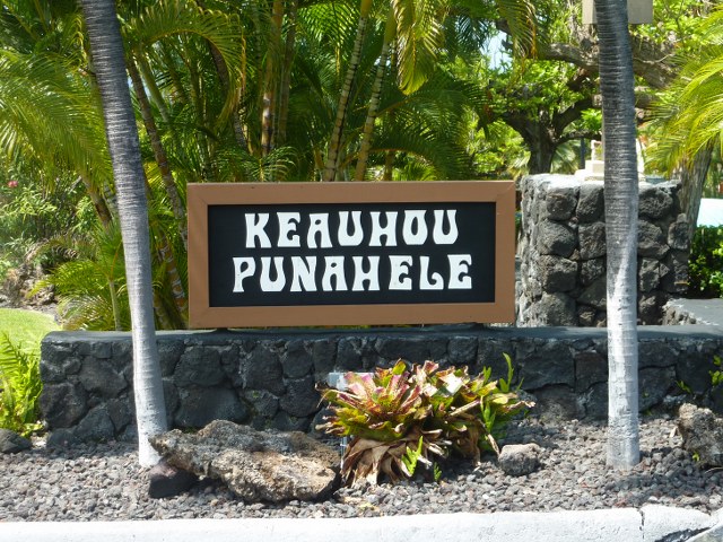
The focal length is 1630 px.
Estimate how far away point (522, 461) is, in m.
9.730
